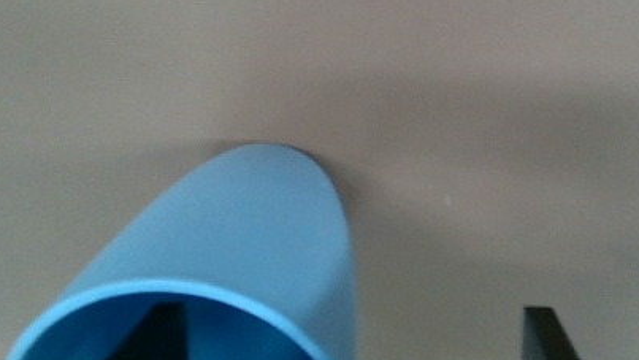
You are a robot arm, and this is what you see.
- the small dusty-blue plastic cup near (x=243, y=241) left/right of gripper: left
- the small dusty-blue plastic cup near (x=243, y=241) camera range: 14.8 cm
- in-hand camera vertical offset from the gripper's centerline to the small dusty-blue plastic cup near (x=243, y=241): 2.7 cm up
